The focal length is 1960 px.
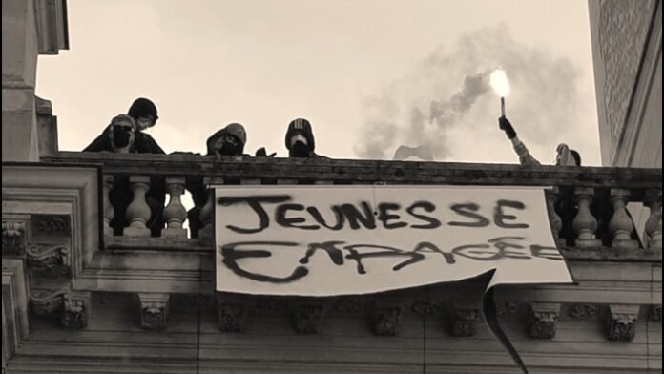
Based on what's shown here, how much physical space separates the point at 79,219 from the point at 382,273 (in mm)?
2265

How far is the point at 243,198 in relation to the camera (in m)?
15.1

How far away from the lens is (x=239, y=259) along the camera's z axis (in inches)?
573

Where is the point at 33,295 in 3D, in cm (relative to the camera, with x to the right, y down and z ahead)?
(-217, 79, 1428)

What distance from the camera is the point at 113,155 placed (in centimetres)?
1520

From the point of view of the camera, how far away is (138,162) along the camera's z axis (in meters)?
15.1

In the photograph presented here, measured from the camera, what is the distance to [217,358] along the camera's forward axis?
14328 millimetres

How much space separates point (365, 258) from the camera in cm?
1470

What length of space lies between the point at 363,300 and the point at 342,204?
3.20 ft

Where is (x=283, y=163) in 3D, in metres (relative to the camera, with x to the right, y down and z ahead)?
(-0.38, -0.18, 15.30)

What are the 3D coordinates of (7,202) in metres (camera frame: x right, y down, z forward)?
(-2.31, 0.11, 13.91)

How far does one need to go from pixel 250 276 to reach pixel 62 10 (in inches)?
157

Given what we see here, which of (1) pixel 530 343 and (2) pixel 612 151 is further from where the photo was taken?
(2) pixel 612 151

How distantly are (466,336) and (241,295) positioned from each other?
1.74 meters

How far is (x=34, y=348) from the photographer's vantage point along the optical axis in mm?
14289

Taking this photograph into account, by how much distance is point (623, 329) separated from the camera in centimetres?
1465

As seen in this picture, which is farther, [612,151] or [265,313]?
[612,151]

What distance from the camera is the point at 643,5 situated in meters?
19.9

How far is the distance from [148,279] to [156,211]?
0.88 meters

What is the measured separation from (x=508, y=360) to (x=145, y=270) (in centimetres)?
277

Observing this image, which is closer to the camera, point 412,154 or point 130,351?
point 130,351
